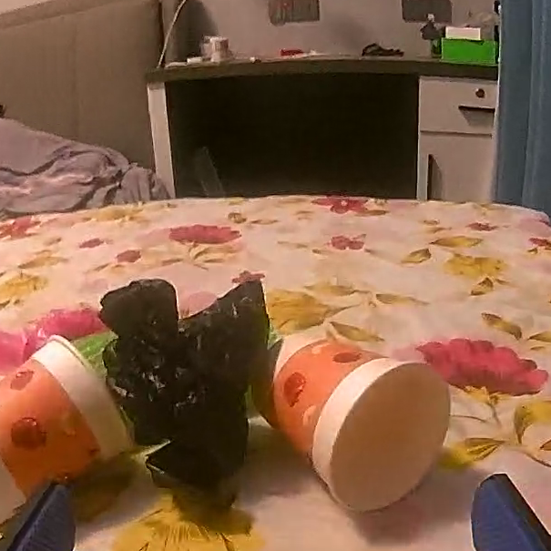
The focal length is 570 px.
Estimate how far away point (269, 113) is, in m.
1.619
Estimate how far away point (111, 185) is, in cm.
142.8
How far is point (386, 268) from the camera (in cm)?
49.5
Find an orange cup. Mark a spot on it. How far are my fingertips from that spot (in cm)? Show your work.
Where the fingertips would meet: at (274, 497), depth ≈ 12.9 cm
Orange cup: at (372, 418), depth ≈ 22.9 cm
Ahead = object depth - fingertip depth = 22.9 - 12.9 = 10.0 cm
Right of the fingertips ≈ 4.1 cm
Down from the fingertips ≈ -0.5 cm
Straight-line distance = √(ahead² + right² + down²) = √(10.0² + 4.1² + (-0.5)²) = 10.8 cm
